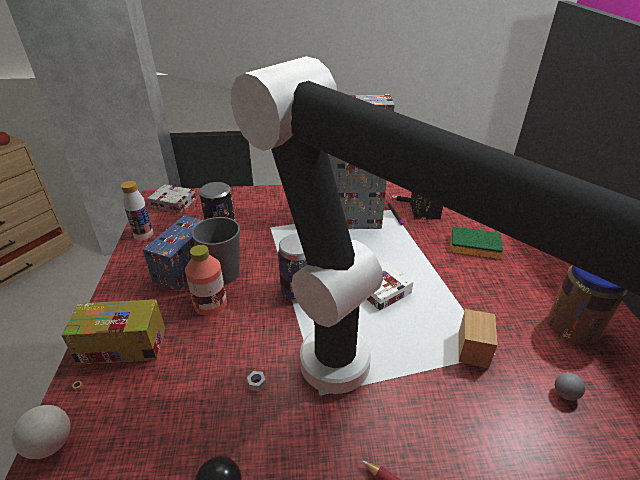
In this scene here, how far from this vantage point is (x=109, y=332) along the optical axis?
0.674 m

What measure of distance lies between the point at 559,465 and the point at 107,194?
2.095 m

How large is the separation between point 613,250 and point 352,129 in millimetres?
245

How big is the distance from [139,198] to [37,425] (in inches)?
19.64

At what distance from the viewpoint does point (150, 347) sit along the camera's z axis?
0.700 m

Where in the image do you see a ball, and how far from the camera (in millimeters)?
(569, 386), 641 millimeters

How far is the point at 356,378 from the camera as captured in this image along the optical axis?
2.153ft

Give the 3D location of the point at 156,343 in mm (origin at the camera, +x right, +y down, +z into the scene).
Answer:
(-271, 171, 722)

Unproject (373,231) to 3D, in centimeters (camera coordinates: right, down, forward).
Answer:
(12.4, -2.0, 100.9)

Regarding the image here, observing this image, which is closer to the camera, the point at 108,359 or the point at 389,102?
the point at 108,359

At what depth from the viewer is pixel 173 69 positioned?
15.790ft

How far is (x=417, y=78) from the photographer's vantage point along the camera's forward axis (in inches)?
134.33

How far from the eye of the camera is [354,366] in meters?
0.667

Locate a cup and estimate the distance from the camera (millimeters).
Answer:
(222, 250), 804 millimeters

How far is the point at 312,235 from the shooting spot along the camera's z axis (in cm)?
54.4

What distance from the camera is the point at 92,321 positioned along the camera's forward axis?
691 mm

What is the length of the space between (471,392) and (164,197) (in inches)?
32.00

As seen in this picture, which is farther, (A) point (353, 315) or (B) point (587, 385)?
(B) point (587, 385)

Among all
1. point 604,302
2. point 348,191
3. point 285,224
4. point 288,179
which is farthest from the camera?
point 285,224
